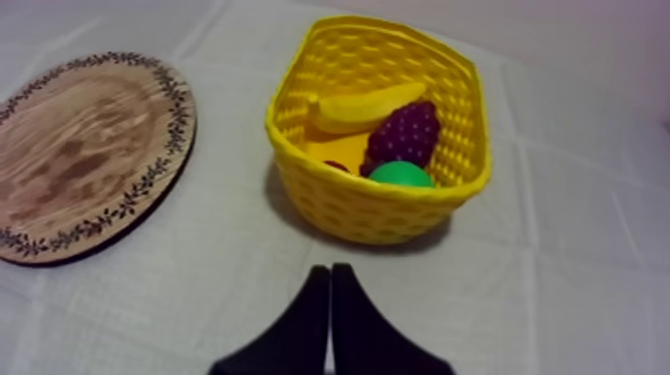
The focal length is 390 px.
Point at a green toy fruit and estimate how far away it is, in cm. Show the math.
Pixel: (399, 172)
Opposite edges: (373, 170), (428, 175)
Size in pixels = sqrt((428 - 373)^2 + (175 - 170)^2) = 55 px
True size ≈ 4.8 cm
Depth = focal length * true size / size in pixels = 390 * 4.8 / 55 = 34.0 cm
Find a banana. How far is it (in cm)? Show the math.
Pixel: (345, 114)
Opposite edges: (311, 117), (406, 104)
Size in pixels = sqrt((406 - 311)^2 + (117 - 104)^2) = 96 px
True size ≈ 10.4 cm
Depth = focal length * true size / size in pixels = 390 * 10.4 / 96 = 42.2 cm
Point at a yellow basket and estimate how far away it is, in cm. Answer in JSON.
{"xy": [364, 54], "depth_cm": 40.4}
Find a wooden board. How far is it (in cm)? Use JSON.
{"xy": [99, 120], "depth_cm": 37.7}
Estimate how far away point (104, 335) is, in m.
0.250
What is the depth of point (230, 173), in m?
0.367
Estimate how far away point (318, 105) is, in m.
0.394
